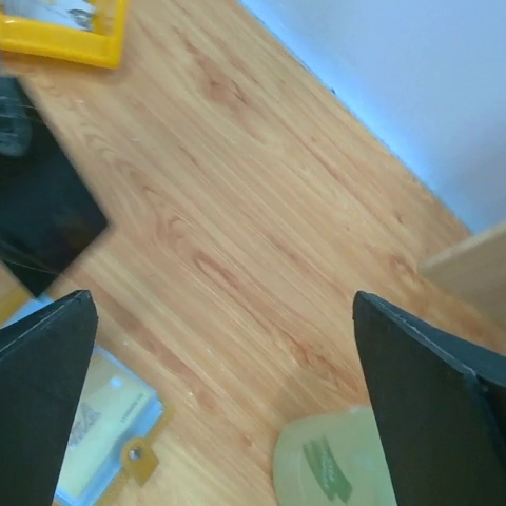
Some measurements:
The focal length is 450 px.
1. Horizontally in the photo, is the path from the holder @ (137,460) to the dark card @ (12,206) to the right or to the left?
left
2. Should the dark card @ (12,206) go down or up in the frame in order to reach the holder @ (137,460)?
down
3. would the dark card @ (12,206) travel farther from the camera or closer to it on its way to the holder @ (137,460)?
farther
